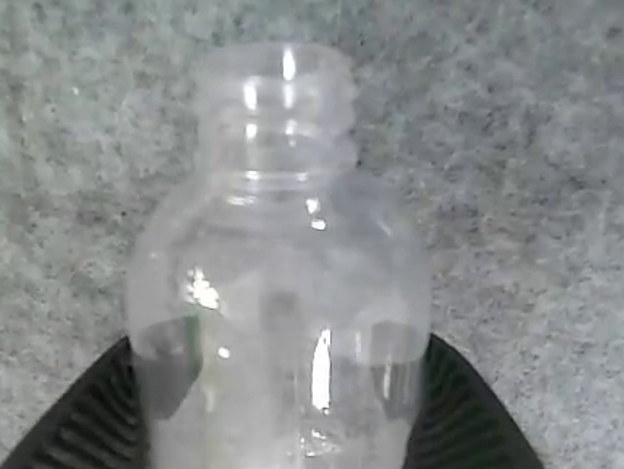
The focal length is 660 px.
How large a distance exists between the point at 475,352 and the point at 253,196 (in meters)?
0.068

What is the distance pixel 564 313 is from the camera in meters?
0.149

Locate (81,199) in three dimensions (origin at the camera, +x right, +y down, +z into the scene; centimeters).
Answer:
(-4.9, -0.7, 14.0)

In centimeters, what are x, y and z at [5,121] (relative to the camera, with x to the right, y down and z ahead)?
(-6.2, -2.3, 13.3)

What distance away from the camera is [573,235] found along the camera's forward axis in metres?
0.140

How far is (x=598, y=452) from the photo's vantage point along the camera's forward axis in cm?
16.6

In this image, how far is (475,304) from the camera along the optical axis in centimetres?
14.8

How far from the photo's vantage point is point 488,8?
0.121 m

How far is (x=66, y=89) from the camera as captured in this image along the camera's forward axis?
13.0 cm

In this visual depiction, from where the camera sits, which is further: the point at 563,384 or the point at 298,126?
the point at 563,384

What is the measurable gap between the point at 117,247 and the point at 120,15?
0.162 ft

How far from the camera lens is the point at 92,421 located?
0.101 metres

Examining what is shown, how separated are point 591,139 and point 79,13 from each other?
10.1cm

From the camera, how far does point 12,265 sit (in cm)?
14.7

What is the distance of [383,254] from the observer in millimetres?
127

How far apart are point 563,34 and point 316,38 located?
4.6cm

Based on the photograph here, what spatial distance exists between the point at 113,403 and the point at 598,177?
102 millimetres

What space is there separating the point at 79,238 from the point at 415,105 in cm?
7.7

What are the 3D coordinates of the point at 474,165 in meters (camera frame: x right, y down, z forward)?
(0.033, -0.014, 0.134)
